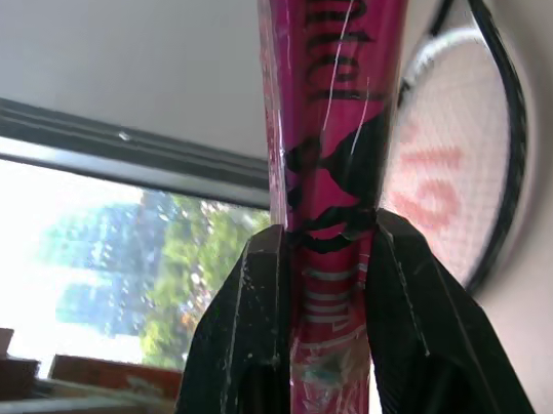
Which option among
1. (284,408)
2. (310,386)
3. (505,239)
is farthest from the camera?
(505,239)

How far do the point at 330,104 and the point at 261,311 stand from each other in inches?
1.45

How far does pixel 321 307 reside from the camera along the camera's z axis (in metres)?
0.088

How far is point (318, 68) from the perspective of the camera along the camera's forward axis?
6.9cm

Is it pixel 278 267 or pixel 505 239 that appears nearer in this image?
pixel 278 267

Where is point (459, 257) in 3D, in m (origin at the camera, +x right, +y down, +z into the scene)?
(0.179, 0.050, 0.393)

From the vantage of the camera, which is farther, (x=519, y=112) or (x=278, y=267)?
(x=519, y=112)

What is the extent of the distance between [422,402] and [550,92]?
374 mm

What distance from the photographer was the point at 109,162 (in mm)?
807

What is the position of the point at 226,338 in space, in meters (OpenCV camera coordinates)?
(-0.008, 0.020, 0.063)

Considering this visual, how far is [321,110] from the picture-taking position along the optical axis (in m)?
0.071

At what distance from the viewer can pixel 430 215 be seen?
1.457 ft

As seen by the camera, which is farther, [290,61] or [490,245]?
[490,245]

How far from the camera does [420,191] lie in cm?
47.0

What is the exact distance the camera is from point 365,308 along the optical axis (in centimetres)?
8.7

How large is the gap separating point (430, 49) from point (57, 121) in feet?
2.141

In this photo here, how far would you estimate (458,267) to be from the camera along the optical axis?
392 mm

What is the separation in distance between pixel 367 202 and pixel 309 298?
0.025m

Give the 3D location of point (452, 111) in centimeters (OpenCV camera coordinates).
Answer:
(19.5, -10.6, 44.5)

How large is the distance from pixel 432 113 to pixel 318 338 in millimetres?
446

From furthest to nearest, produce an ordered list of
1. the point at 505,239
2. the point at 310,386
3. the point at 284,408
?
the point at 505,239 → the point at 310,386 → the point at 284,408

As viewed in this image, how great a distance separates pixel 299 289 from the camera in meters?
0.087

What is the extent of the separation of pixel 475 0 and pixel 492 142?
190 mm
